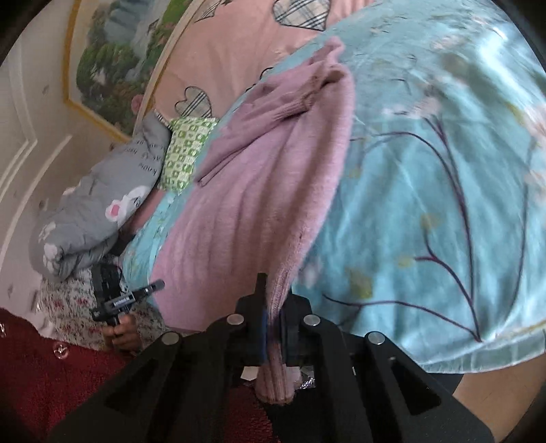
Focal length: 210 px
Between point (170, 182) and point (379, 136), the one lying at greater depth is point (170, 182).
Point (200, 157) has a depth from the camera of 75.6 cm.
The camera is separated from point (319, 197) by 11.9 cm.
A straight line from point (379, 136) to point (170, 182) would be 88.8 cm long.
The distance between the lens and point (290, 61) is 46.7 cm.
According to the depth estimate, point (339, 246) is 10.3 cm from the camera.
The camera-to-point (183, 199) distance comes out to 65.1 cm.
